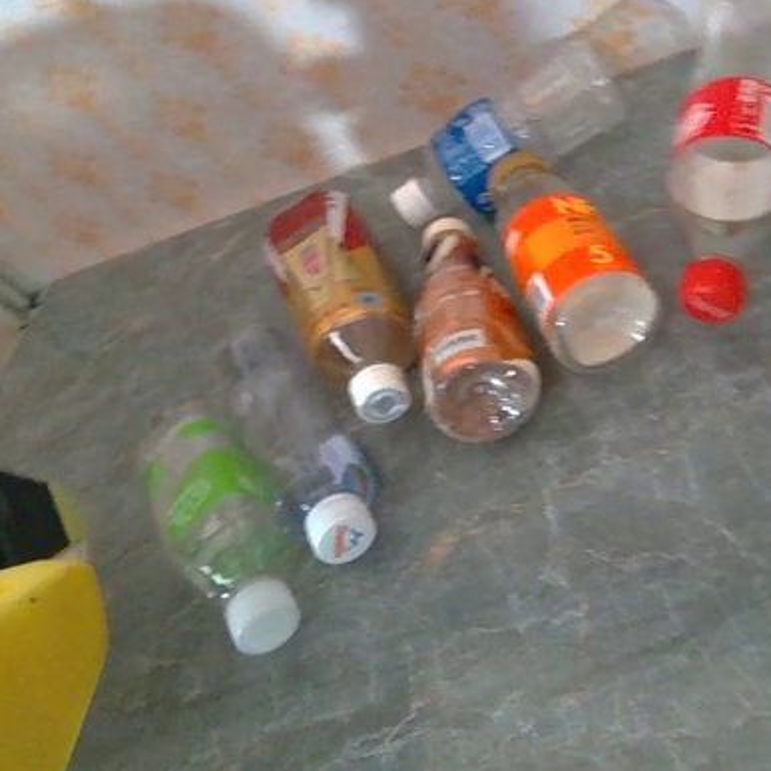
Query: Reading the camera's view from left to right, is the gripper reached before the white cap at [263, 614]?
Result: no
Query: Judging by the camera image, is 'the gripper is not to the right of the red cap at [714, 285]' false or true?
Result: true
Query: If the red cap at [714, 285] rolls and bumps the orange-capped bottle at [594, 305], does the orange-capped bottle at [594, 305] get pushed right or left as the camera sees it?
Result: left
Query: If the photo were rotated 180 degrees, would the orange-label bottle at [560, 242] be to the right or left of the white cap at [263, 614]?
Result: left
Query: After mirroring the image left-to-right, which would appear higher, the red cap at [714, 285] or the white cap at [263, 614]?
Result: the red cap
